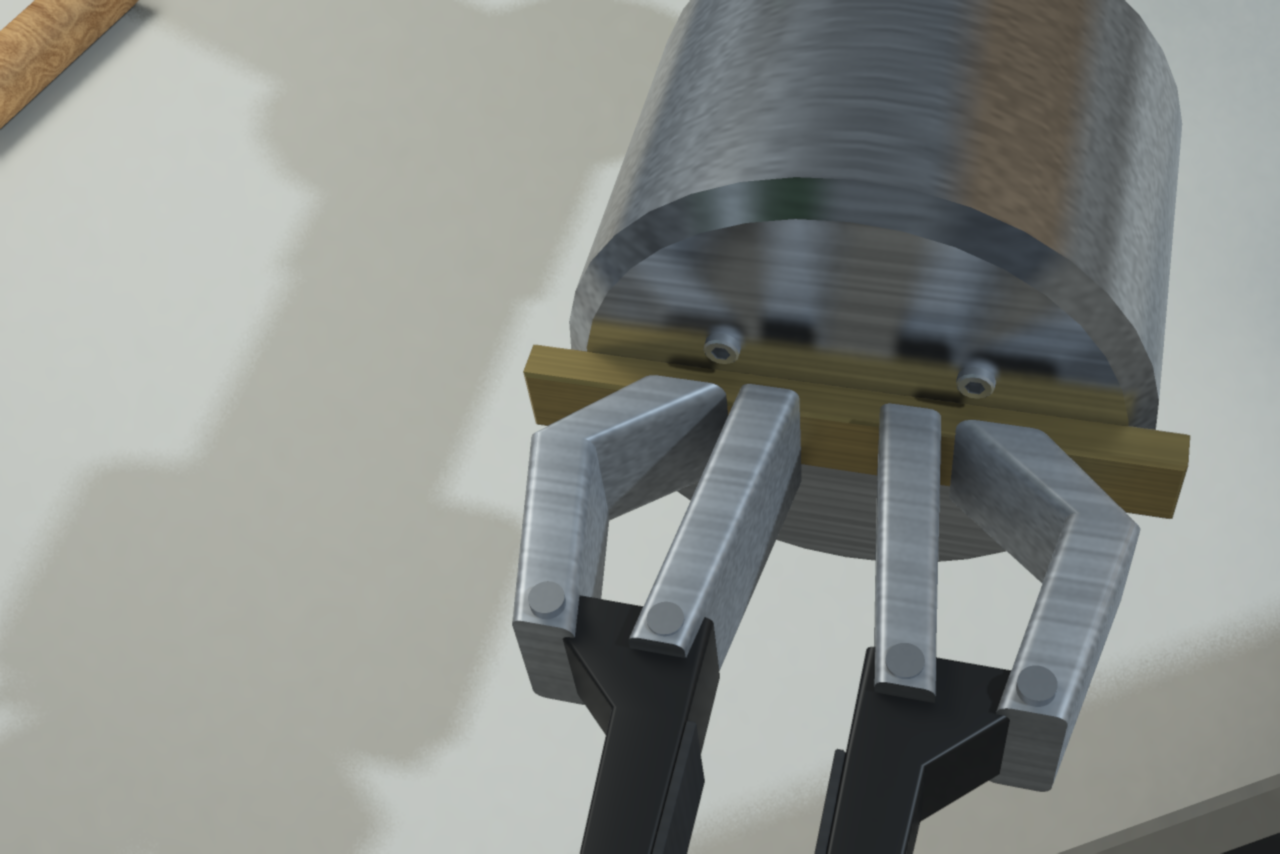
From the viewpoint of this photo, the point at [76, 286] is 21.0 inches away.
Seen from the camera, the point at [258, 533] lies at a depth of 17.6 inches.
Between the point at [687, 38] and the point at [740, 639], the distance is 7.5 inches.
The photo places the point at [259, 52] at a depth of 22.9 inches.
Comparing the point at [687, 38] with the point at [1205, 9], the nearer to the camera is the point at [687, 38].
The distance of the point at [258, 533] from the point at [211, 776] is about 2.9 inches.
The estimated distance from the point at [76, 286] to the point at [1205, 9] is 14.4 inches.
